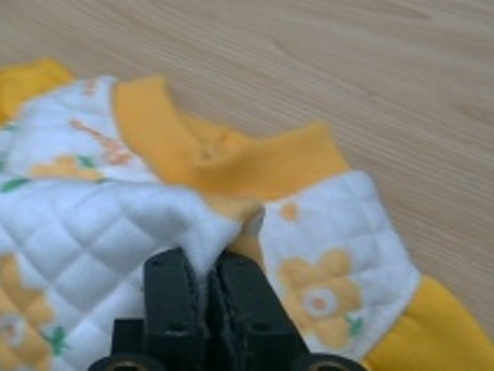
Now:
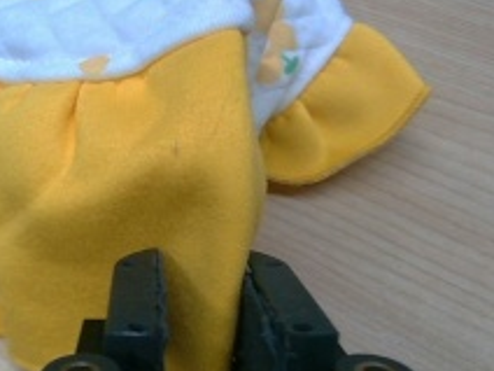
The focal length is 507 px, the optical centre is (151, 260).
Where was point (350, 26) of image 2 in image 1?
[419, 282]
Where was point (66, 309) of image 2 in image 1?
out of view
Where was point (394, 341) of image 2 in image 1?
out of view
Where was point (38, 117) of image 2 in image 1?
out of view
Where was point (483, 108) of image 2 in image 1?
out of view
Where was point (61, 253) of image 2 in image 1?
out of view
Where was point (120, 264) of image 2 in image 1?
on the gripper
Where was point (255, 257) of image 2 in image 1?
on the gripper
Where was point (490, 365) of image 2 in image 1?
out of view
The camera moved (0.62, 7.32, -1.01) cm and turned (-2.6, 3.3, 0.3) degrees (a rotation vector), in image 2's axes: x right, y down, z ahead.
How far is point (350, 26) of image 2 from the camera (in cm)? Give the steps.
Same point in image 1: (419, 282)
Lens distortion: small
Corrected for the turn = (419, 282) rotated by (2.6, -3.3, -0.3) degrees = (383, 257)
Parallax in y = 257 - 26 = 231 px
Pixels from centre = 257 - 260 = -3 px
Depth = (focal length · move down - pixels from centre · move ahead) / parallax = (507 · 7.32 - (-3) · (-1.01)) / 231 = (3711.24 - 3.03) / 231 = 3708.21 / 231 = 16.1 cm
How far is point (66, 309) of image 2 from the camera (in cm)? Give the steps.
Same point in image 1: out of view, so can't triangulate
Depth ≈ 11.6 cm
